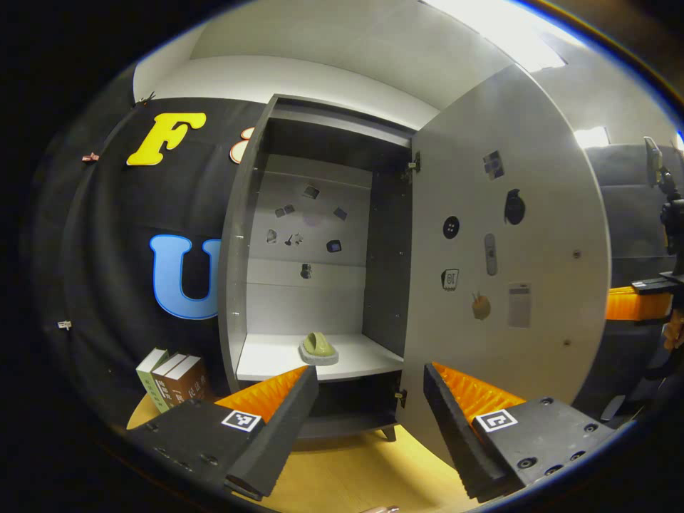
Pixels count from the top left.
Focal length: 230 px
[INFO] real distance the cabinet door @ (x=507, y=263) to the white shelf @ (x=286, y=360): 450mm
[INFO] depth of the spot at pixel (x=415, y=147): 469mm
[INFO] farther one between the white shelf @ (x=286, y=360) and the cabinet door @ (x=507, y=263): The white shelf
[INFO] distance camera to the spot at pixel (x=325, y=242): 699mm
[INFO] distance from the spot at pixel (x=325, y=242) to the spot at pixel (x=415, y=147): 404mm
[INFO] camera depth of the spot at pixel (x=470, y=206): 299mm
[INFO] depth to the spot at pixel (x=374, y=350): 528mm
